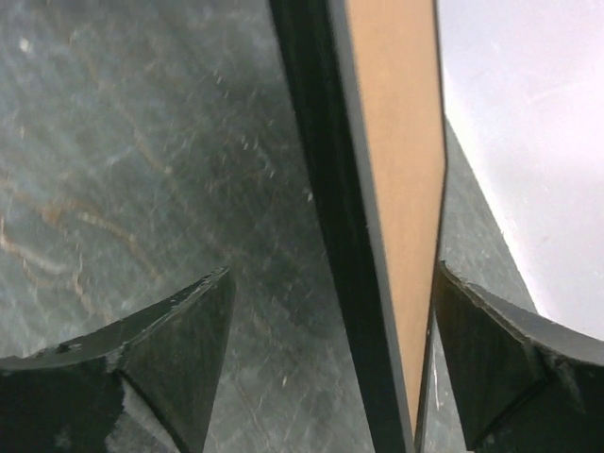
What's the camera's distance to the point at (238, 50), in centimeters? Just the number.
37.3
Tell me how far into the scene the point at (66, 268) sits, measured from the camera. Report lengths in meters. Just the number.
0.231
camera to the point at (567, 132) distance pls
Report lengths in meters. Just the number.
0.551
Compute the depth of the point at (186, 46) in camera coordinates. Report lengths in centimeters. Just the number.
33.6
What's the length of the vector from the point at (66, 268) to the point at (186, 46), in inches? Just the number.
7.9
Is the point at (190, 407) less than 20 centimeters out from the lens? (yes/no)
Yes
